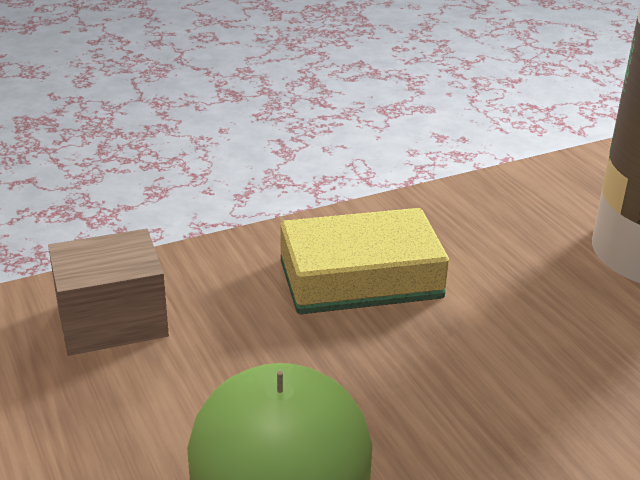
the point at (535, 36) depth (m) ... 2.991
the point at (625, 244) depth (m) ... 0.618
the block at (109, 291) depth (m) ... 0.540
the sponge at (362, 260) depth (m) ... 0.584
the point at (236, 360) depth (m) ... 0.554
